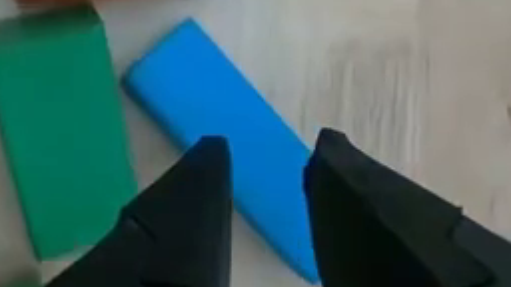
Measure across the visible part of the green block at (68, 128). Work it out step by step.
Physical size: about 2.9 cm
Edges: (4, 145), (120, 116)
Size in the image = sqrt((120 - 4)^2 + (145 - 116)^2) = 120 px
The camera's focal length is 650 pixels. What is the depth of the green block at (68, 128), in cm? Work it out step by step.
Distance from the camera = focal length * physical size / size in the image = 650 * 2.9 / 120 = 15.7 cm
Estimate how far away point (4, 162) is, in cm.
16.9
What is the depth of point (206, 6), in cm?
18.3
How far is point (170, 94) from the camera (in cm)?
16.6
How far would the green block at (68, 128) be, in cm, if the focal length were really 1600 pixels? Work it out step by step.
Distance from the camera = focal length * physical size / size in the image = 1600 * 2.9 / 120 = 38.7 cm
